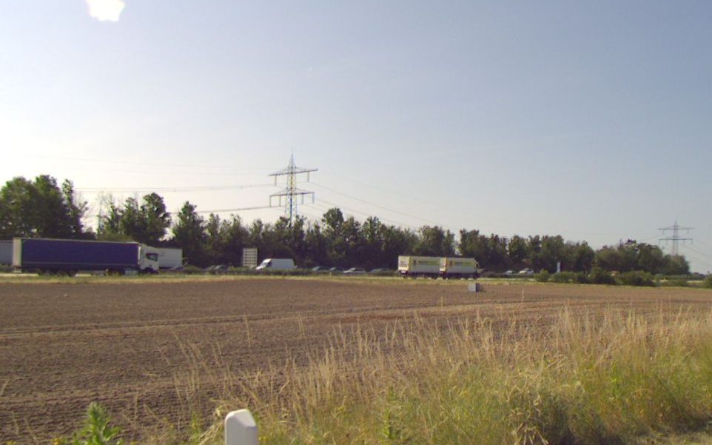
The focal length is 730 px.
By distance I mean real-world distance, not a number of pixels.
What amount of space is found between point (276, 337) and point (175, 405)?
10.8 meters

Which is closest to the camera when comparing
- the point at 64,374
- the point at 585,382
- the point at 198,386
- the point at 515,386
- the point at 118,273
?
the point at 515,386

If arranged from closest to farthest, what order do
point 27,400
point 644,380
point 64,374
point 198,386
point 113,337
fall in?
point 644,380 → point 27,400 → point 198,386 → point 64,374 → point 113,337

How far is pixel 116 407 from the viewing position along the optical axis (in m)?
11.3

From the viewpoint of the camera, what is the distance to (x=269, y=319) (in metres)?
29.2

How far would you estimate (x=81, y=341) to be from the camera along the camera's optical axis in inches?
850

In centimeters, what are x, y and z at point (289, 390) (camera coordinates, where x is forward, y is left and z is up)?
(1321, 123, -296)

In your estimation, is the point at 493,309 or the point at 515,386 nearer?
the point at 515,386

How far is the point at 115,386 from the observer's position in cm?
1326

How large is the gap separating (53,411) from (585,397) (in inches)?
304

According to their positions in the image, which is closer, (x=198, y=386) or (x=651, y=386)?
(x=651, y=386)

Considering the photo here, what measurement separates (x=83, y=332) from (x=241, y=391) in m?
12.4

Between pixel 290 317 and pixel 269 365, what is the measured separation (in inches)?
531

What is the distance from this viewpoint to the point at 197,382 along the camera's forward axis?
13873mm

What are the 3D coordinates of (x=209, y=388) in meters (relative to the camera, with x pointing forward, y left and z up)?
(13.24, 2.70, -2.92)

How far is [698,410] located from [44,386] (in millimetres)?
10863

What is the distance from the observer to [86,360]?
55.0 feet

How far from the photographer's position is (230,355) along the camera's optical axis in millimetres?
18076

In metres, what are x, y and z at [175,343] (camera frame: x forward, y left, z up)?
(20.47, 5.13, -3.31)

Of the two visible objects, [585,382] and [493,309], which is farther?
[493,309]

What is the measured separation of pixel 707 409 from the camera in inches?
374

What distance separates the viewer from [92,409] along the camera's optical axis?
11.1 metres

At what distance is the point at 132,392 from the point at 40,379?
99.2 inches
